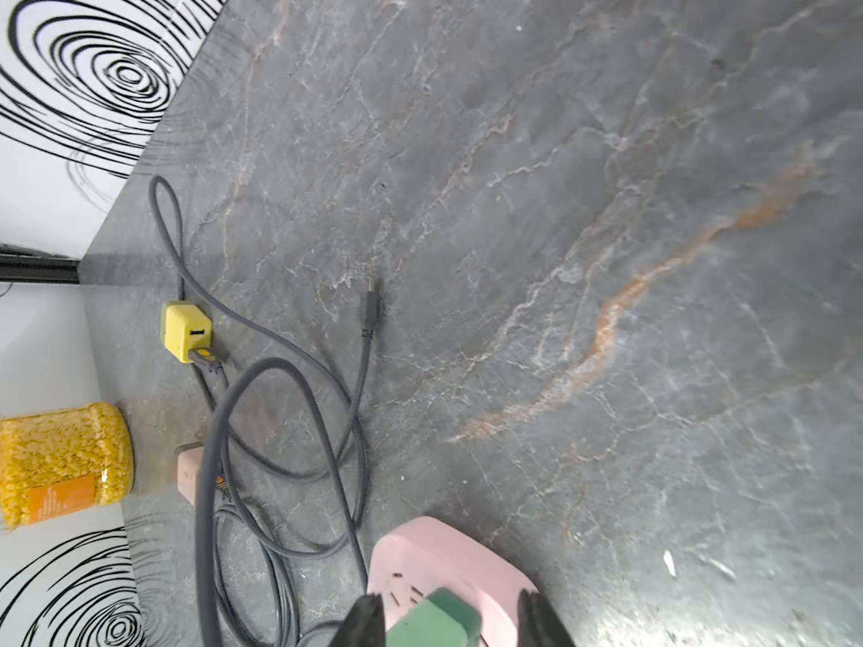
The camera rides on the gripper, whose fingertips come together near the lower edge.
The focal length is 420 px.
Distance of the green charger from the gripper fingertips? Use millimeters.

approx. 91 millimeters

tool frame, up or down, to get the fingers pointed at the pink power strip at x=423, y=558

down

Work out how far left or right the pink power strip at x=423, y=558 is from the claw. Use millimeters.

15 millimeters to the left

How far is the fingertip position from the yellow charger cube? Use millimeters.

approx. 373 millimeters

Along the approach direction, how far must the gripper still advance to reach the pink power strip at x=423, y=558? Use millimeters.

approx. 83 millimeters

